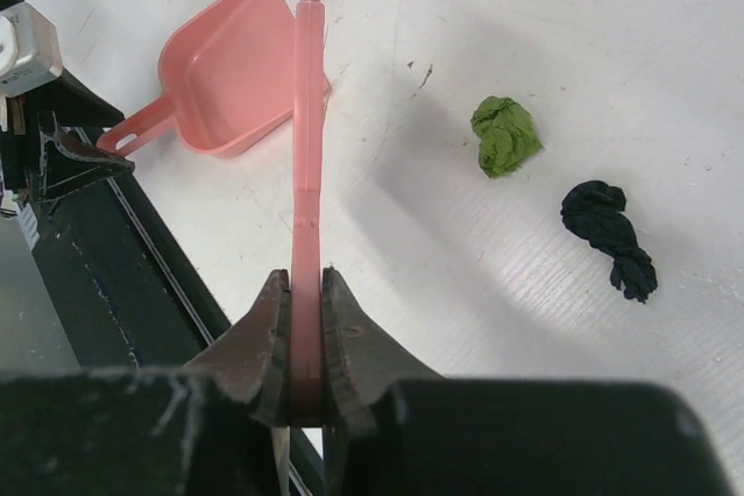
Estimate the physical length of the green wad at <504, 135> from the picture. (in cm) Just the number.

4.6

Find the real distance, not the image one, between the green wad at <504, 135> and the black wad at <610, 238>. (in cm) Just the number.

7.8

